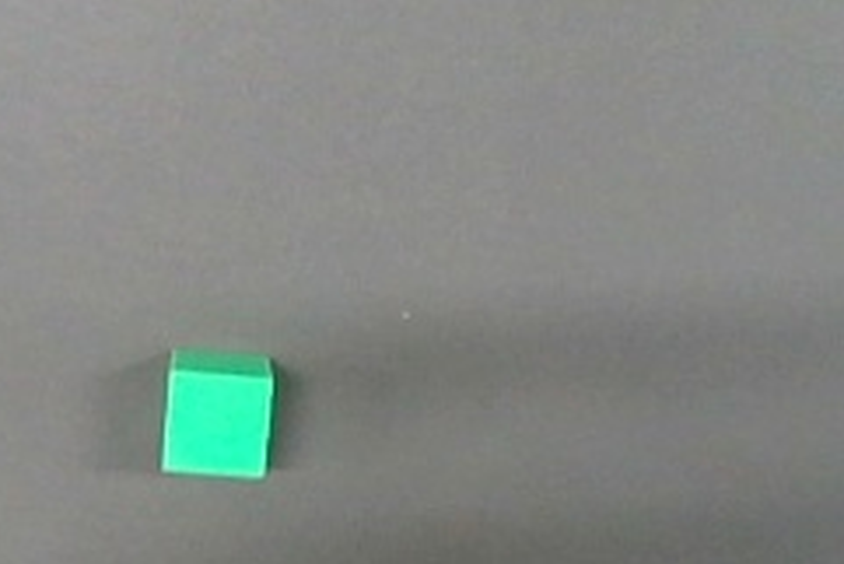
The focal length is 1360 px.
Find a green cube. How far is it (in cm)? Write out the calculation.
Position in the image: (222, 390)
Endpoints: (213, 473), (223, 354)
Apparent size = √((223 − 213)² + (473 − 354)²) = 119 px
Real size ≈ 4.1 cm
Distance from the camera = focal length × real size ÷ apparent size = 1360 × 4.1 ÷ 119 = 46.9 cm
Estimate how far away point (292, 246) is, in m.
0.479
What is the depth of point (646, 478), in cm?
50.9
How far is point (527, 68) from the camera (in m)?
0.468
